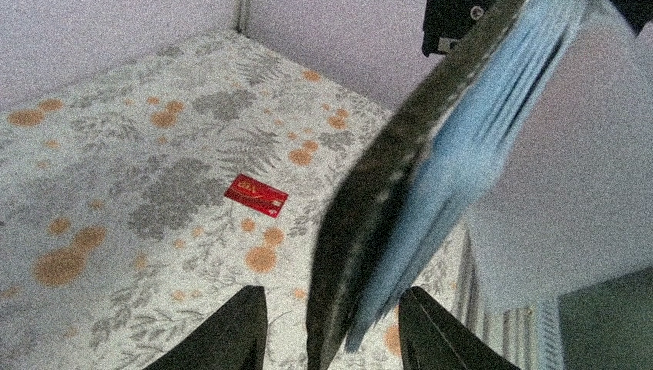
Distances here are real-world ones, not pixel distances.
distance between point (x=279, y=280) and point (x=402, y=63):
59.5 cm
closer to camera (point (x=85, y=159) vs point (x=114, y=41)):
point (x=85, y=159)
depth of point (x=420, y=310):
7.6 cm
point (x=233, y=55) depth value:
75.8 cm
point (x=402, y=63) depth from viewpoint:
78.7 cm
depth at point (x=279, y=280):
42.5 cm
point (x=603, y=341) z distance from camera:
49.9 cm
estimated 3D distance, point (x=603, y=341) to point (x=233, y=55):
86.5 cm
